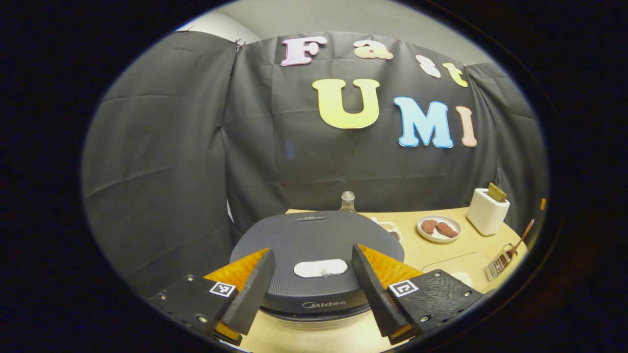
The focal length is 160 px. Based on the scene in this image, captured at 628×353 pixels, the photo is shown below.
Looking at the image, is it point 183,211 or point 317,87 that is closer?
point 183,211

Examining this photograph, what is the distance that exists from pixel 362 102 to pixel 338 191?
1.803 feet

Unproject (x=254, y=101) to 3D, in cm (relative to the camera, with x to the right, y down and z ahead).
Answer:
(-34.4, -49.4, 74.8)

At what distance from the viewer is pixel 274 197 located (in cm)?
83.6

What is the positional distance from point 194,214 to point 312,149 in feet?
2.338

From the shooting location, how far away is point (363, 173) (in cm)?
76.4

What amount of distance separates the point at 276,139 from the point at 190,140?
470 mm

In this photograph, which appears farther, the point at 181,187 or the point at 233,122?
the point at 233,122

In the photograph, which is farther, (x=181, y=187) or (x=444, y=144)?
(x=444, y=144)

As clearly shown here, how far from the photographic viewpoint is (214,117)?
70.7 centimetres

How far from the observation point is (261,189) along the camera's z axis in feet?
2.723

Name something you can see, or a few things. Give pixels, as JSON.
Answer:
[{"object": "cooker", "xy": [316, 245]}, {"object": "pale button", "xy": [321, 267]}]

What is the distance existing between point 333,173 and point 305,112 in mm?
381

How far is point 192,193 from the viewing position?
0.595 metres

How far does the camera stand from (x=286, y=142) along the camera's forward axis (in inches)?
30.22

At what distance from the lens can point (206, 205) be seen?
0.673 m

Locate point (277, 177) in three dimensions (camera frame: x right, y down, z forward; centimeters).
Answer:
(-19.4, 0.2, 80.8)

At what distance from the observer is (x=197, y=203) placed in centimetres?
61.9
